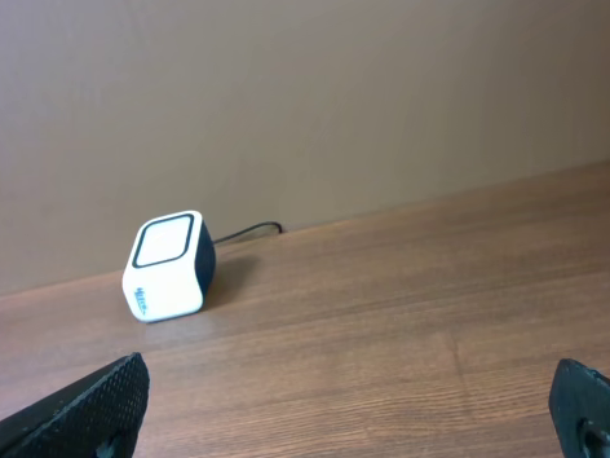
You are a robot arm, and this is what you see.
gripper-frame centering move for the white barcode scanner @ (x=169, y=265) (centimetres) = left: 20.9, then down: 17.3
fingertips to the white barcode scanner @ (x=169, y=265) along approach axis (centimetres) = 34.4
